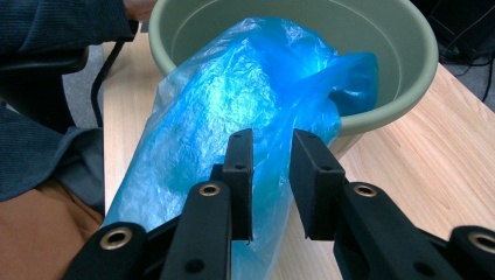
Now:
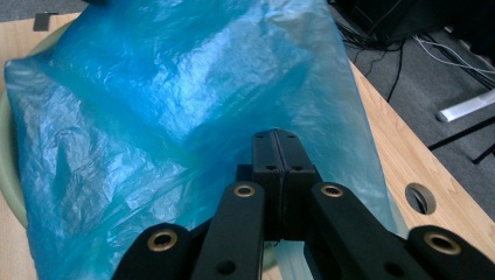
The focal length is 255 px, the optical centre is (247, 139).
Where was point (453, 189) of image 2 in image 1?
out of view
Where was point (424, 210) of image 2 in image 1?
out of view
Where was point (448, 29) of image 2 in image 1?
out of view
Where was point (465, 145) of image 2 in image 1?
out of view
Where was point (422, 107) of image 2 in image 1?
out of view
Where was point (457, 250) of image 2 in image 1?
on the gripper
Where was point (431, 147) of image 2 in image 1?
out of view
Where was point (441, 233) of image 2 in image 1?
on the gripper
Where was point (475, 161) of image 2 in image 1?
out of view
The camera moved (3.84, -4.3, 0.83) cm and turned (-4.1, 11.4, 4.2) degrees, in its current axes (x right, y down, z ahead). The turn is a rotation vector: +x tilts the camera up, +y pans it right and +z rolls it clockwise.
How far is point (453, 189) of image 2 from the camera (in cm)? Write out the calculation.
In image 1: out of view, so can't triangulate
Depth by eye ≈ 39.9 cm
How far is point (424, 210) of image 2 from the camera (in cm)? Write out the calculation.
In image 1: out of view, so can't triangulate
Depth by eye ≈ 37.4 cm
